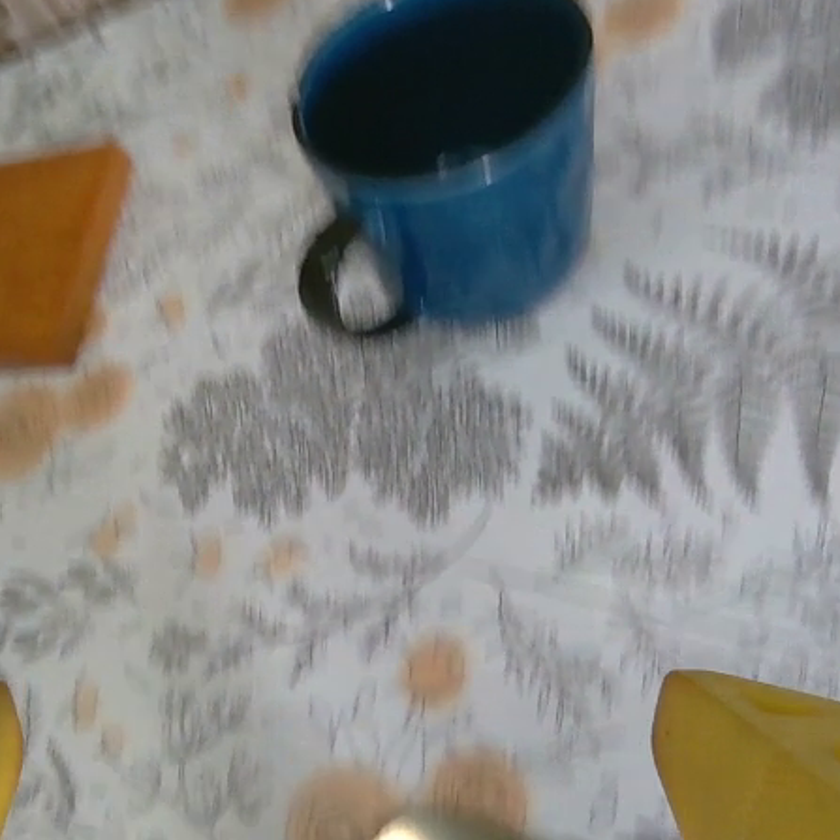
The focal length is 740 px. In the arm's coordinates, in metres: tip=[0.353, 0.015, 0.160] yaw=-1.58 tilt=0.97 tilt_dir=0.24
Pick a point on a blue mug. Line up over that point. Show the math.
Blue mug: pixel (457, 153)
Going straight down, the gripper lands at: (499, 769)
Gap right in the picture ~ 0.015 m, ignoring height (the point only appears left of the landing spot because of the viewpoint)
Gap up in the picture ~ 0.203 m
Picture right, in the arm's axes = (cos(yaw), sin(yaw)) = (cos(-1.58), sin(-1.58)) = (-0.009, -1.000)
Picture up, in the arm's axes = (-sin(yaw), cos(yaw)) = (1.000, -0.009)
Move = gap right * picture right + gap up * picture up = 0.015 * (-0.009, -1.000) + 0.203 * (1.000, -0.009) = (0.203, -0.017) m
New position = tip + move = (0.353, 0.015) + (0.203, -0.017) = (0.556, -0.002) m
Length of the move = sqrt(0.203**2 + (-0.017)**2) = 0.204 m
Lined up to begin with (within 0.02 m)? 0.204 >= 0.02, so no
